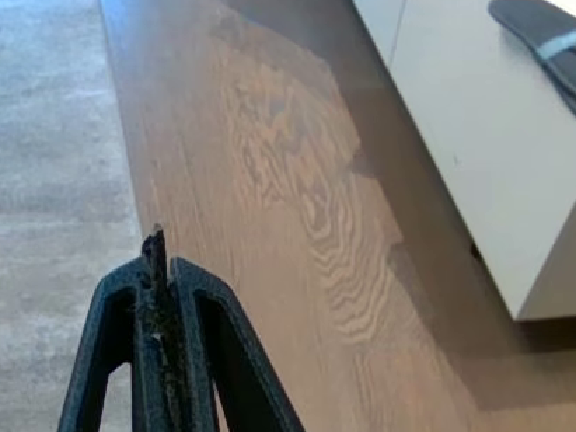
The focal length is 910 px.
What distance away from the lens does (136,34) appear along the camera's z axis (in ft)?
6.229

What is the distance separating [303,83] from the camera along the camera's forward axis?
6.041ft

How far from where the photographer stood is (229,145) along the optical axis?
1684 millimetres

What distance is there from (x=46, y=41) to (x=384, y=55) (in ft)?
2.210

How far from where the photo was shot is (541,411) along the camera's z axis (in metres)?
1.353

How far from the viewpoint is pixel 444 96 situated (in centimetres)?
149.0

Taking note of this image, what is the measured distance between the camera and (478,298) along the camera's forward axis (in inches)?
58.73

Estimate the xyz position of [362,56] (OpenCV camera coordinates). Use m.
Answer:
(0.130, -0.310, 1.918)

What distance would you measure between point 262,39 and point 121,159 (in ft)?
1.510

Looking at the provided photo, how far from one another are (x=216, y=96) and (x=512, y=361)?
2.444ft

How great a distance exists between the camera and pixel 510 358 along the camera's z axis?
141.3 cm

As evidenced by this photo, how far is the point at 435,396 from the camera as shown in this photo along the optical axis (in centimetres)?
134.8

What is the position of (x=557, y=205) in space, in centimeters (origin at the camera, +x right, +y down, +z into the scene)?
(31.3, -0.7, 119.9)

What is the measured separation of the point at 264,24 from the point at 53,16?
1.449 feet

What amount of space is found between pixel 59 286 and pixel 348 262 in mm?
467

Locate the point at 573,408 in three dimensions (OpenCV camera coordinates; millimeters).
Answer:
(391, 276, 1361)

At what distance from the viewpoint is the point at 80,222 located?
149.9 cm

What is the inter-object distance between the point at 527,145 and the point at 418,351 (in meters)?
0.338
